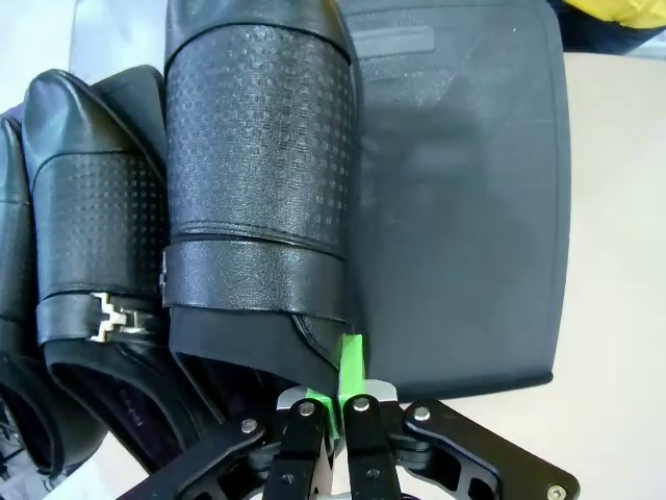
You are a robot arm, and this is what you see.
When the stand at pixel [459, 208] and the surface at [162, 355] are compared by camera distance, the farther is the stand at pixel [459, 208].
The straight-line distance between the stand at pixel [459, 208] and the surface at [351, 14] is 120 mm.
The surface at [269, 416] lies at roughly 115 mm from the camera.
